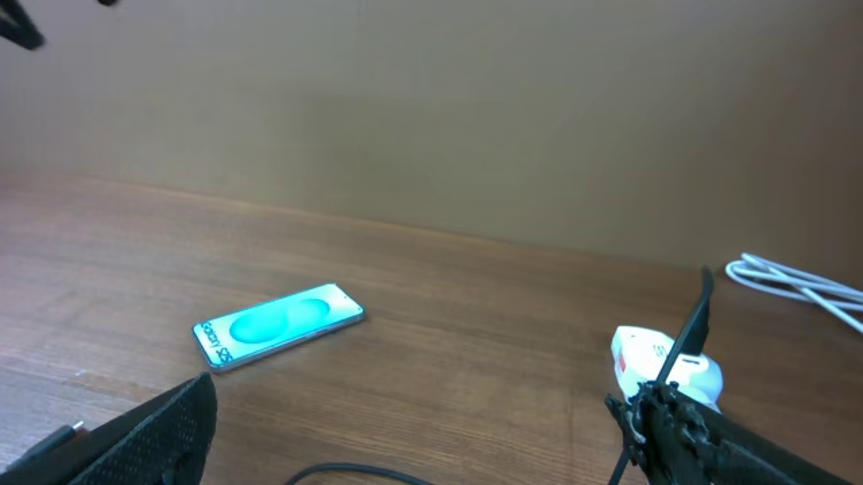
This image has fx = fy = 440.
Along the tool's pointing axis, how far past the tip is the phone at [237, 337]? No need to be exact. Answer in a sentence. The phone at [237, 337] lies ahead of the gripper tips, along the gripper axis, by 24cm.
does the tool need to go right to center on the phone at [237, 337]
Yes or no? no
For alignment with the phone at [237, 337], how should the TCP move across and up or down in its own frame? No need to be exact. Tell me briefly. It's 17cm to the left and 16cm down.
